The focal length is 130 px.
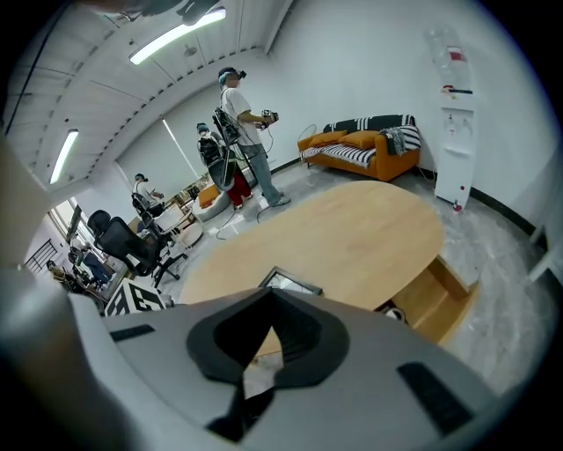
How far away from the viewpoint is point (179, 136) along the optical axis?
222.8 centimetres

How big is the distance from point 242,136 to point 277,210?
3.028ft

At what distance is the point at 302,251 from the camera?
1.266 feet

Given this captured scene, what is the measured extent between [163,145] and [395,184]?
13.618 ft

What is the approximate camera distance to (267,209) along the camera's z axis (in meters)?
1.743

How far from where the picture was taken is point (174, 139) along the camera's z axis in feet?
7.315

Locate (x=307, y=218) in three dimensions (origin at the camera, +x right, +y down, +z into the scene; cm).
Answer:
(11.9, -2.8, 49.6)

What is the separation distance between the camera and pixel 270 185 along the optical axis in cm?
157.9

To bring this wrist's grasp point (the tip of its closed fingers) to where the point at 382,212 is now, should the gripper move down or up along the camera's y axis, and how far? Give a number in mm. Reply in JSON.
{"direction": "up", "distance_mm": 94}

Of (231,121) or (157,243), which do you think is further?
(157,243)

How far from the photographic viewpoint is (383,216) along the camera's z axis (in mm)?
348

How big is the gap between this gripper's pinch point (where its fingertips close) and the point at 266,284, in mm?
253

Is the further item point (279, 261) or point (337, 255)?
point (279, 261)

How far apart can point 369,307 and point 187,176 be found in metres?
3.626

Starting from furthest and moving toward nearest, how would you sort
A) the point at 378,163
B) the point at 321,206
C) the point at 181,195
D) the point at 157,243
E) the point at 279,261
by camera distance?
the point at 181,195 > the point at 157,243 > the point at 378,163 > the point at 321,206 > the point at 279,261

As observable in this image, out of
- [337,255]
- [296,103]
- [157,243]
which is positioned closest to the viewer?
[337,255]

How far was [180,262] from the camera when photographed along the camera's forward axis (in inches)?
64.08

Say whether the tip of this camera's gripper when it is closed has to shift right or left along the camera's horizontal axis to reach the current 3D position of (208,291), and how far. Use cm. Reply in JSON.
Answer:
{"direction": "left", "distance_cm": 22.7}

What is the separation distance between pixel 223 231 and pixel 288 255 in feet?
5.171

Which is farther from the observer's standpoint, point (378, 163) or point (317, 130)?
point (317, 130)

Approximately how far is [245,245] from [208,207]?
2.215 metres

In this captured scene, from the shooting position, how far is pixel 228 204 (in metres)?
2.519

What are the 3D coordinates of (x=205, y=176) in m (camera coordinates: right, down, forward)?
(-1.674, -1.162, 2.850)

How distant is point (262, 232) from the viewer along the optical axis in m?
0.536

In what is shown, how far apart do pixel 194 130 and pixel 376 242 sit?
3.541 m

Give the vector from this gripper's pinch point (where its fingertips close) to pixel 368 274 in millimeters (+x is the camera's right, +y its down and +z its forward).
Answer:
(212, 56, 145)

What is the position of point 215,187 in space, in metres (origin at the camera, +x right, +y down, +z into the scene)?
(-1.233, -0.789, 2.552)
